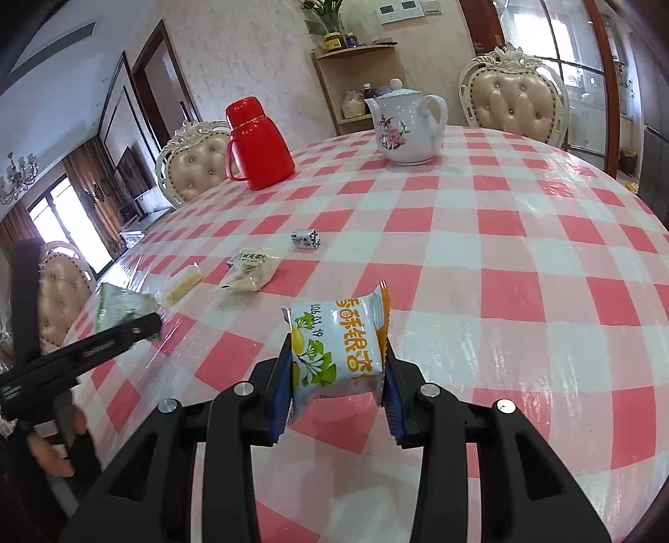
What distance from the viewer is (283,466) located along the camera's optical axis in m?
0.127

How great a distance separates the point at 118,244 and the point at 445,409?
5385 mm

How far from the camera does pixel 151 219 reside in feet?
9.079

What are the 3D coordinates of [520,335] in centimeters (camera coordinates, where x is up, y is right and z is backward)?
(-4.1, 13.2, -14.7)

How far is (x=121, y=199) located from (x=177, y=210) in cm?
443.8

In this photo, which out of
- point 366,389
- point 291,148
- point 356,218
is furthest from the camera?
point 291,148

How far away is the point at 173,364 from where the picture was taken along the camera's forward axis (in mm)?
221

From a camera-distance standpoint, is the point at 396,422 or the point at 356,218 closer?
the point at 396,422

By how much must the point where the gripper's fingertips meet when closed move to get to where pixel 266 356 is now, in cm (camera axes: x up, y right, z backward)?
(-2.9, -5.9, -7.3)

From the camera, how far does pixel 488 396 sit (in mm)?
126

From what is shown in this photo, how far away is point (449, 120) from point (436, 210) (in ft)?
3.778

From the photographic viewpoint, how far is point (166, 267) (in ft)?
1.375

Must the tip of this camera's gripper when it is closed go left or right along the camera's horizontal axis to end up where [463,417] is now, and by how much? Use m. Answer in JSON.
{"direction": "right", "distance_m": 0.035}

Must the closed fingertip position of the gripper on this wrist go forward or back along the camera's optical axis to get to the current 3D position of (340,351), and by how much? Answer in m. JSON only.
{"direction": "back", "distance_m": 0.033}

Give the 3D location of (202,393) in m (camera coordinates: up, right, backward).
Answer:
(-0.100, -0.115, -0.186)

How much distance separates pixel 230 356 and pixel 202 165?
4.186 ft

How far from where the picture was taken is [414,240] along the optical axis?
0.871ft

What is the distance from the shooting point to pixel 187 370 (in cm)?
21.0

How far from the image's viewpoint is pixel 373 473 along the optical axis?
0.373 ft

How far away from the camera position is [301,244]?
0.311 meters

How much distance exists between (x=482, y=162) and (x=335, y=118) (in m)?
0.933

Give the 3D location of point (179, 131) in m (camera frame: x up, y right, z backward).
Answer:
(0.796, -0.850, -1.041)

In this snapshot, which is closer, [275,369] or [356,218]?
[275,369]

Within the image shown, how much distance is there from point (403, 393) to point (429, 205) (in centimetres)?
29.1

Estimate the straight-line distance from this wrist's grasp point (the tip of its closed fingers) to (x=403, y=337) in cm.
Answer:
7.1

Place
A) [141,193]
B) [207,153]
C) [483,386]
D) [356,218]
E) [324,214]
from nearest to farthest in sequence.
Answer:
[483,386] < [356,218] < [324,214] < [207,153] < [141,193]

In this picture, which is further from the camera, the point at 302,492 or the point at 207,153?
the point at 207,153
